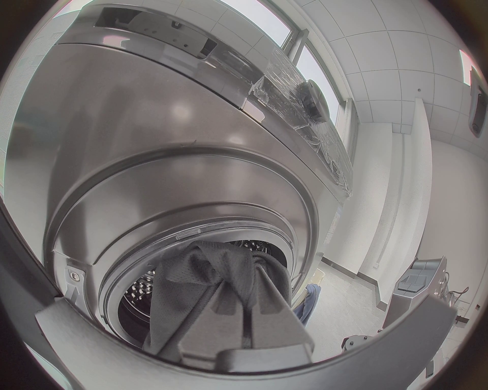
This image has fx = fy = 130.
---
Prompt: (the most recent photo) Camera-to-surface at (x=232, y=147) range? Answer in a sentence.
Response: The depth is 10.4 centimeters.

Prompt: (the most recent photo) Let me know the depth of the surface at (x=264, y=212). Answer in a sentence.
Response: It's about 15.9 centimeters away.

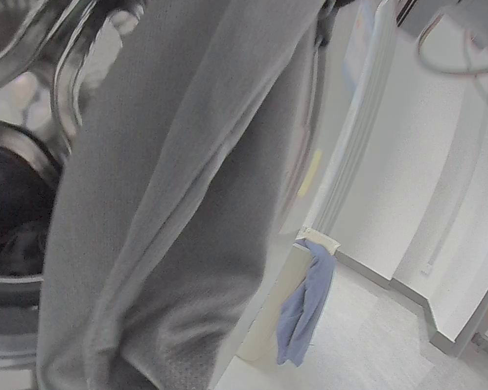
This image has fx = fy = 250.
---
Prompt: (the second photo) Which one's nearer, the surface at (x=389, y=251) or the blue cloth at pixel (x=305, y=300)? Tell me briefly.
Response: Should be the blue cloth at pixel (x=305, y=300).

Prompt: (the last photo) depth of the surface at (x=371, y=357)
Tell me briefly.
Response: 83.6 centimeters from the camera.

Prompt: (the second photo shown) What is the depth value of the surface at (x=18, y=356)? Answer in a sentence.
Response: The camera is 10.0 centimeters from the surface at (x=18, y=356).

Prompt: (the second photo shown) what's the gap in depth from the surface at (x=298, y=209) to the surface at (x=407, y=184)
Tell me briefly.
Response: Just about 170.1 centimeters.

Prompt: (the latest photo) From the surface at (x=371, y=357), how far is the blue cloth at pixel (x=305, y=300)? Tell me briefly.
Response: Around 62.7 centimeters.

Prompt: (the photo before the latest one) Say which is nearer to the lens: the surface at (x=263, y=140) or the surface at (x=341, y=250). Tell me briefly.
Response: Going with the surface at (x=263, y=140).

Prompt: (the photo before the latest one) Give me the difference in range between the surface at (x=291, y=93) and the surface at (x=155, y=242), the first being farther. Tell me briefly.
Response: 2.1 centimeters more distance.

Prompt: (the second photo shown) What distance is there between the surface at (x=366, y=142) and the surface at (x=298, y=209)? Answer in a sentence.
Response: My estimate is 219.6 centimeters.

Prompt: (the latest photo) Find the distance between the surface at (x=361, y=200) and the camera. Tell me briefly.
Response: Roughly 218.3 centimeters from the viewpoint.

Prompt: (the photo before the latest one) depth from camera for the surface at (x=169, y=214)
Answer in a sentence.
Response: It's roughly 10.0 centimeters from the lens.

